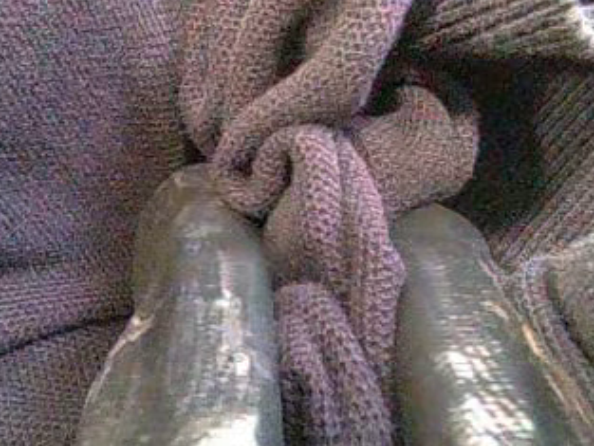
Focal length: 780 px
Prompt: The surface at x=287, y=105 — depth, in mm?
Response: 73 mm

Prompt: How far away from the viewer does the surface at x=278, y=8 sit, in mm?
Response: 75 mm

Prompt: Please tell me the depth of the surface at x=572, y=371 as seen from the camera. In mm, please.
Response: 66 mm

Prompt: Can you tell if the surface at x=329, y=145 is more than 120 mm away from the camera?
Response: no

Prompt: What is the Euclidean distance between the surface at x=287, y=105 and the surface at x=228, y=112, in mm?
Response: 7 mm

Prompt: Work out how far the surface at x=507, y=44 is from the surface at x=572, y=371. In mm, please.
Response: 36 mm

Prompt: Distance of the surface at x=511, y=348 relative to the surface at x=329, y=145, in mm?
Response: 23 mm

